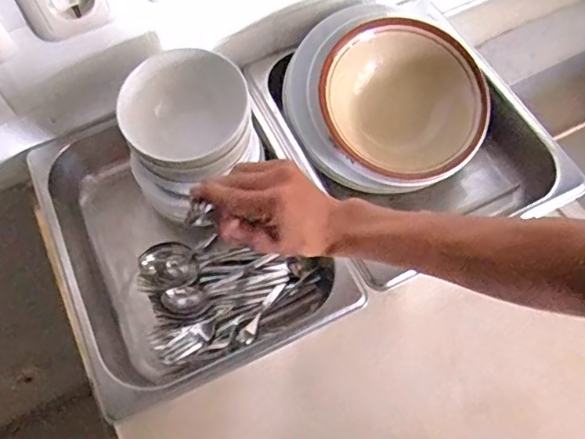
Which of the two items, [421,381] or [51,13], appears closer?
[51,13]

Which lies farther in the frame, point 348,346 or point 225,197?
point 348,346

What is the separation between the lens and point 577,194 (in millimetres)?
575

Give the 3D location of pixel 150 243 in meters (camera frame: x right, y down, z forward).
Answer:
(-0.165, 0.028, 0.620)

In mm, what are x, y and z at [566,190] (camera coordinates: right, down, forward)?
(293, -31, 568)

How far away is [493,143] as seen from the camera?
654 millimetres

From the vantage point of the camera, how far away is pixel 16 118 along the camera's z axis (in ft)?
1.842

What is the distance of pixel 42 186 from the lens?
0.576m

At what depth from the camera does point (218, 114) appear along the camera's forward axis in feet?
1.813

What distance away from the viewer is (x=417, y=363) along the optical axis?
1.826ft

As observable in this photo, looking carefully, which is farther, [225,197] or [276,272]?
[276,272]

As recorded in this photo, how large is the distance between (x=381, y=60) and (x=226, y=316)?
322mm

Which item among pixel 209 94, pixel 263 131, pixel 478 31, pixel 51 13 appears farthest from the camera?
pixel 478 31

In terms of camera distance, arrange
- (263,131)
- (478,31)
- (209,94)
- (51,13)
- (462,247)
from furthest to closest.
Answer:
(478,31) → (263,131) → (209,94) → (51,13) → (462,247)

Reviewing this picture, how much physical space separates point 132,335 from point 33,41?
1.000 ft

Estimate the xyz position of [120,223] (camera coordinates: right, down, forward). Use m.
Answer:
(-0.200, 0.005, 0.620)

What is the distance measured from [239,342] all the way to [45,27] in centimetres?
34.5

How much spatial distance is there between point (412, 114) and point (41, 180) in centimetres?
41.2

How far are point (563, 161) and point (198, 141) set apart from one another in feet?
1.291

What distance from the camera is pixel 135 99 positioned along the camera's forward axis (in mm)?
509

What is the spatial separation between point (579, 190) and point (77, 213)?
55.4 centimetres

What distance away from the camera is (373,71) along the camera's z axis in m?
0.573

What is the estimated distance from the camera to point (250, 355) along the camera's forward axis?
500 millimetres
